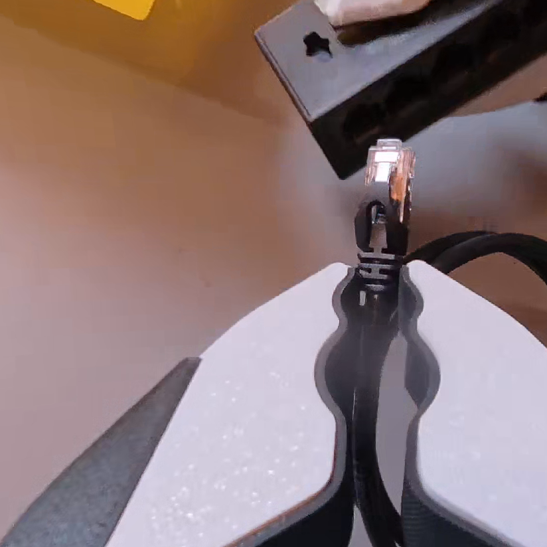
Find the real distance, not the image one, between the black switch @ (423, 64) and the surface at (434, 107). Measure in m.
0.014 meters.
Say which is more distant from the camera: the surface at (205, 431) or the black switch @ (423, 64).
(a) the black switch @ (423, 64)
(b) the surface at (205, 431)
a
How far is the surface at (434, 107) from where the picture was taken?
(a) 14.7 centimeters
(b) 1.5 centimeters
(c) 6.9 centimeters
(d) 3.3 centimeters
a
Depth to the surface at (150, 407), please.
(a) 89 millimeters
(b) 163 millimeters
a
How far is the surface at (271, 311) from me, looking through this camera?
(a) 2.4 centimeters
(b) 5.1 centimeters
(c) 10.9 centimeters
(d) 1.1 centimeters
c
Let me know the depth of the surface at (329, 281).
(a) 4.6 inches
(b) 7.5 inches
a
